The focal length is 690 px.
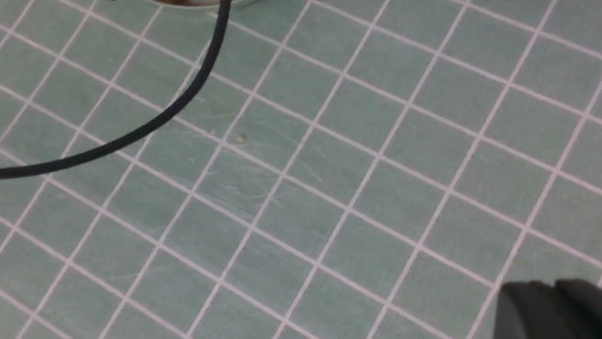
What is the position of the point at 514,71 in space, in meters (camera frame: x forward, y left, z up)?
(0.448, -0.136, 0.063)

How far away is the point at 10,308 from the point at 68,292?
1.66 inches

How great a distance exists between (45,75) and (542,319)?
18.59 inches

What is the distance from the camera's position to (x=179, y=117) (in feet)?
1.563

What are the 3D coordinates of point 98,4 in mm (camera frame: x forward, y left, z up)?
(516, 153, 125)

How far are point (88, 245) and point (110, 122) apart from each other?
89mm

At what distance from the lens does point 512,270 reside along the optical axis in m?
0.411

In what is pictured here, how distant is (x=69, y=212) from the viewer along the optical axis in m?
0.468

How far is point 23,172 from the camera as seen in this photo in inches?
18.93

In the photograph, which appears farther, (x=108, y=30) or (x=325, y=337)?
(x=108, y=30)

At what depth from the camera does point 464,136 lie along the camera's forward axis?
0.440 metres

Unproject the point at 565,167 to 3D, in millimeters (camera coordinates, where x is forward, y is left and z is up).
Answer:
(425, -159, 1)

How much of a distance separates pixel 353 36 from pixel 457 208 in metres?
0.138

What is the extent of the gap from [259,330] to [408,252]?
0.337 feet

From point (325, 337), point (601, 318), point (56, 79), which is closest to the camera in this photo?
point (601, 318)

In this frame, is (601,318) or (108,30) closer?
(601,318)

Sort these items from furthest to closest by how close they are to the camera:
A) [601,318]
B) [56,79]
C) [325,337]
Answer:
[56,79] > [325,337] > [601,318]

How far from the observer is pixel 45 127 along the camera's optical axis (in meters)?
0.492

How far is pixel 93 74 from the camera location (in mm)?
498

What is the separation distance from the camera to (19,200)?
47.7 centimetres

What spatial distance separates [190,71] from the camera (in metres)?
0.486

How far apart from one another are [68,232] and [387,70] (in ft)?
0.794
